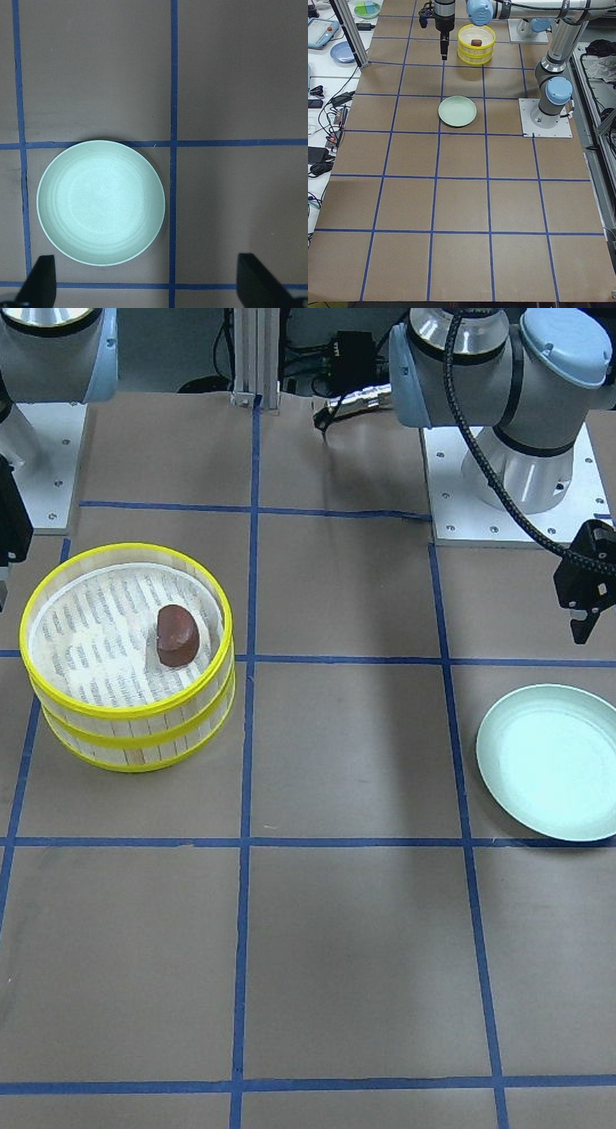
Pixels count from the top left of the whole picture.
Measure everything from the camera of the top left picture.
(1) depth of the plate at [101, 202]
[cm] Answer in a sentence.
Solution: The distance between the lens and the plate at [101, 202] is 48.3 cm.
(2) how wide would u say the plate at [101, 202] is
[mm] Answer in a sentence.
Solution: The width of the plate at [101, 202] is 201 mm.
